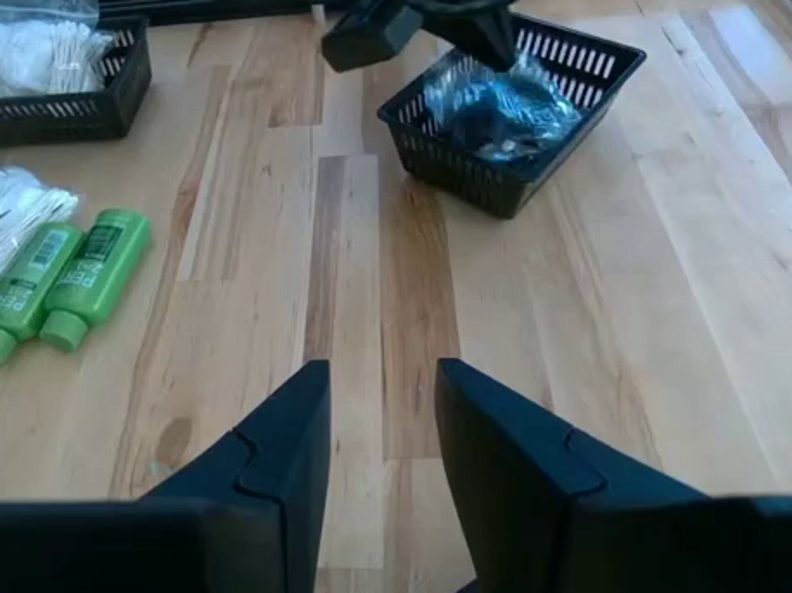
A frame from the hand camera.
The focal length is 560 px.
left/right + up/down from the gripper's centerline to the black basket located at 590,63
In millimeters, please.
right by 166 millimetres, then up by 62 millimetres
How far is it from the fingertips to the bottle located at 12,313? In millimeters, please.
300 millimetres
Distance from the jaw tips to the black basket located at 590,63 along the approach axis? In millimeters, please.
328 millimetres
